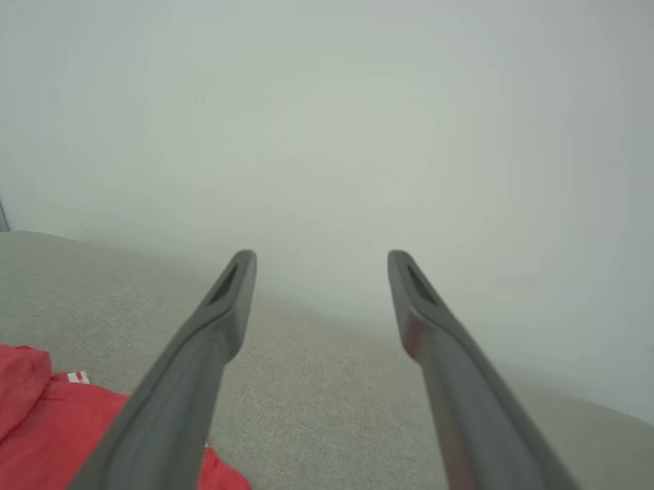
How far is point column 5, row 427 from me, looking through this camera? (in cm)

24.0 cm from the camera.

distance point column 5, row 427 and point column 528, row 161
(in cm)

They're about 59.8 cm apart.

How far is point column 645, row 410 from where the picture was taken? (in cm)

It's 50.1 cm away.

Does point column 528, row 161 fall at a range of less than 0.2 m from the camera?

no

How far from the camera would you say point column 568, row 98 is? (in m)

It's 0.391 m away.

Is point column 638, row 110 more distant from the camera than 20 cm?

yes

